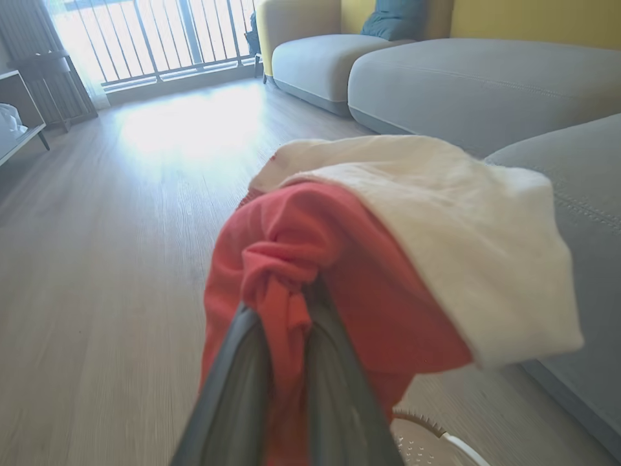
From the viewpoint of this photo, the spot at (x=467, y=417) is 0.520 metres away.
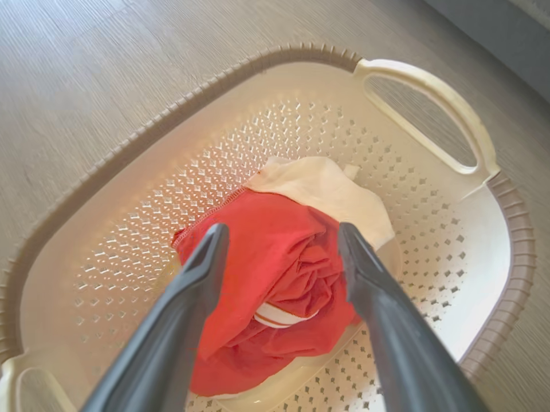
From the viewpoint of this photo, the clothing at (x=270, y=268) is 0.206 metres away.
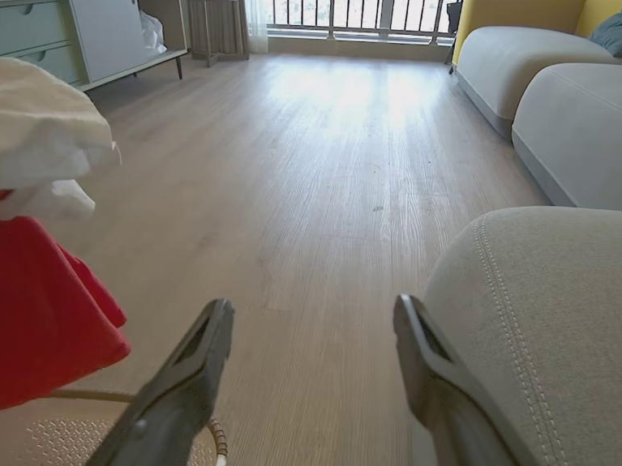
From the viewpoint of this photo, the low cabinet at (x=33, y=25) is 1.363 metres away.
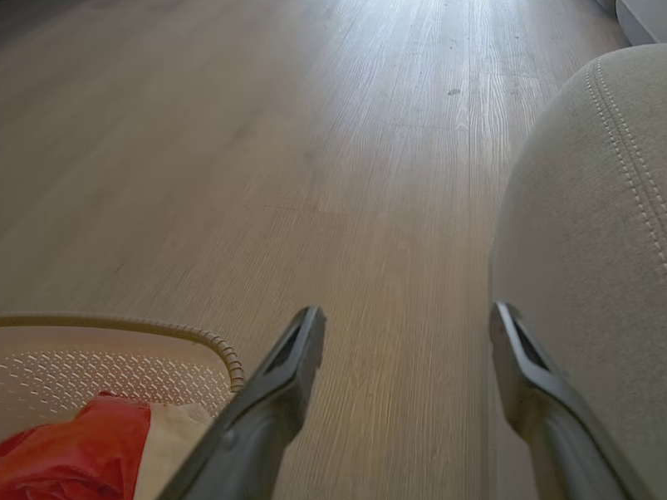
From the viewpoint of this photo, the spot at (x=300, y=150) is 0.821 metres away.
